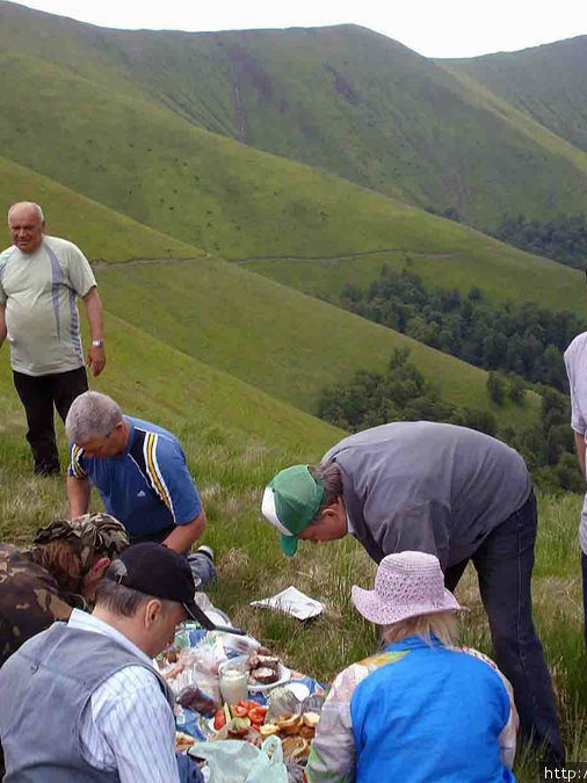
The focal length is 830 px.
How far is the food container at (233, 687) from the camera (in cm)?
444.9
